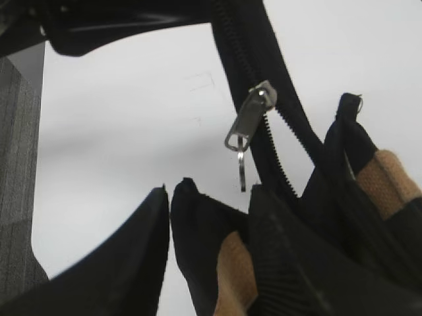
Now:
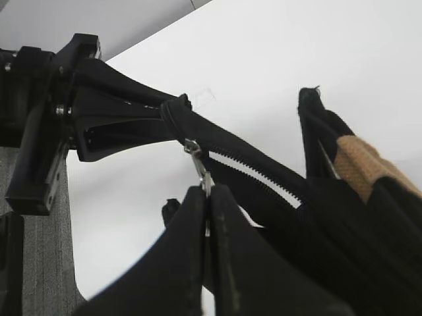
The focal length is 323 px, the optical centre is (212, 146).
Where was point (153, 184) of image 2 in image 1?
[134, 156]
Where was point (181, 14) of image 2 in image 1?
out of view
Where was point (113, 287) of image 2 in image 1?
on the gripper
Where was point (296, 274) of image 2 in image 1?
on the gripper
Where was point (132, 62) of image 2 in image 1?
hidden
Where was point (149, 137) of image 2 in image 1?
moved
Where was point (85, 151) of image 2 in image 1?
moved
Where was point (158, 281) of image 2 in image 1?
on the gripper
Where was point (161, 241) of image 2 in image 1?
on the gripper
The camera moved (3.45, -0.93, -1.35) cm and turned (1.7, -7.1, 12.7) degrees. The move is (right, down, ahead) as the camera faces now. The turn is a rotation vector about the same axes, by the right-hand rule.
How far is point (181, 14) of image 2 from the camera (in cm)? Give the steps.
Match in image 1: out of view, so can't triangulate
Estimated depth ≈ 60.4 cm
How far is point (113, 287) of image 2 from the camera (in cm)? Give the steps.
Match in image 1: it moves with the camera, so can't triangulate
Estimated depth ≈ 6.3 cm
